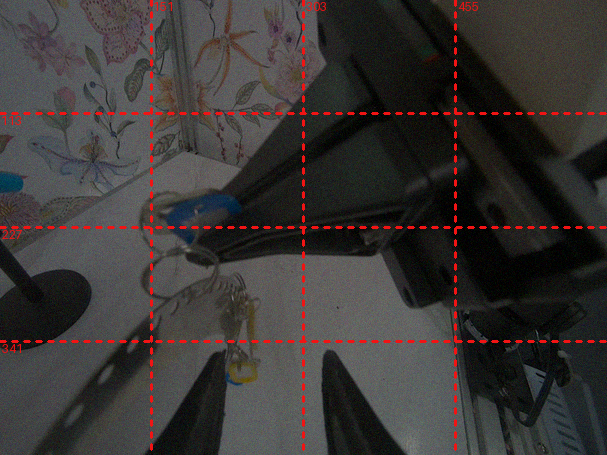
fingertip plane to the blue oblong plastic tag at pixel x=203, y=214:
1.0 cm
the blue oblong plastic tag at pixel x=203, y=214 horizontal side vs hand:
Left
